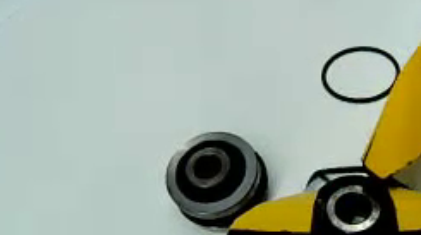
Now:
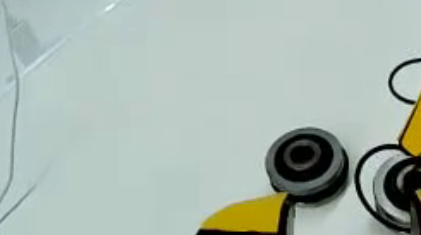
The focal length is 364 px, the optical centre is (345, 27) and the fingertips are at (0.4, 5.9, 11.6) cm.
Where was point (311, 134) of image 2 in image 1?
[219, 140]
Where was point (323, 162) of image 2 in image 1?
[234, 176]
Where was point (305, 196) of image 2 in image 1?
[214, 219]
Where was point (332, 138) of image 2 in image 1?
[244, 144]
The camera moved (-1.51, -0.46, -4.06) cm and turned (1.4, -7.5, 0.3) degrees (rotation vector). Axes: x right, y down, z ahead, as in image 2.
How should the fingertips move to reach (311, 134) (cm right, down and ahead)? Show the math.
In image 1: (219, 140)
Lens distortion: too large to triangulate
Depth ≈ 19.2 cm
Right of the camera ≈ -1.9 cm
Down from the camera ≈ 5.8 cm
Offset = (right, down, depth) - fingertips = (-1.9, 5.8, 19.2) - (0.4, 5.9, 11.6) = (-2.3, -0.1, 7.6) cm
Between the fingers? no
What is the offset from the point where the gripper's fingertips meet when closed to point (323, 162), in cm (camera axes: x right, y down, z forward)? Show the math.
In image 1: (234, 176)
Lens distortion: too large to triangulate
Depth ≈ 17.5 cm
Right of the camera ≈ -1.1 cm
Down from the camera ≈ 6.8 cm
Offset = (right, down, depth) - fingertips = (-1.1, 6.8, 17.5) - (0.4, 5.9, 11.6) = (-1.5, 0.9, 5.9) cm
Between the fingers? no
